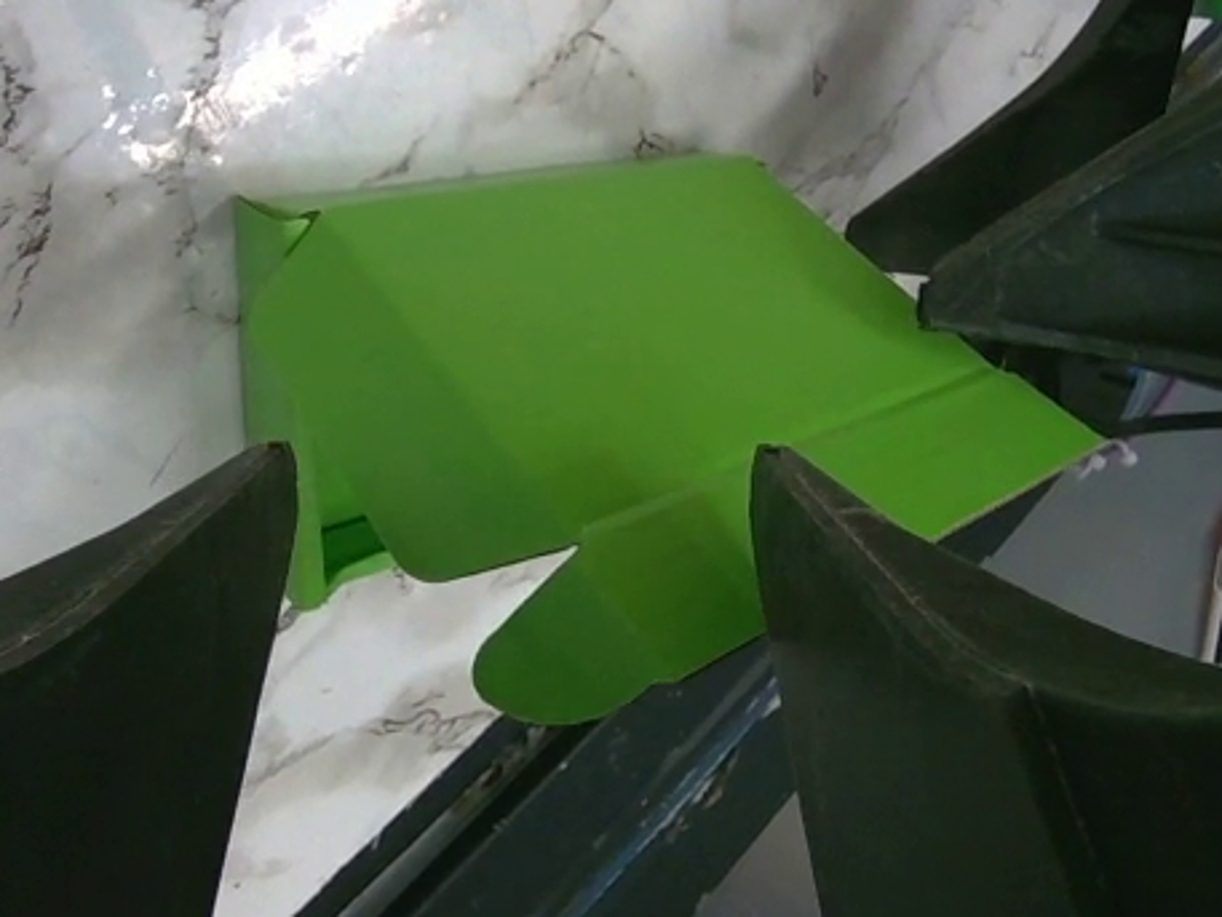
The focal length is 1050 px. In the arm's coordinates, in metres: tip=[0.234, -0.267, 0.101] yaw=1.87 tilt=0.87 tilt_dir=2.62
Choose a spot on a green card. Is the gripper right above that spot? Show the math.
Green card: pixel (517, 367)
Spot straight below the gripper: (435, 421)
Gap right in the image ≈ 0.017 m
Gap up in the image ≈ 0.005 m
Image right, in the arm's axes = (cos(yaw), sin(yaw)) = (cos(1.87), sin(1.87)) = (-0.295, 0.956)
Image up, in the arm's axes = (-sin(yaw), cos(yaw)) = (-0.956, -0.295)
Move = gap right × image right + gap up × image up = 0.017 × (-0.295, 0.956) + 0.005 × (-0.956, -0.295) = (-0.010, 0.015) m
New position = tip + move = (0.234, -0.267) + (-0.010, 0.015) = (0.224, -0.252) m
Length of the move = √((-0.010)² + 0.015²) = 0.018 m
Lined up (within 0.02 m)? 0.018 < 0.02, so yes
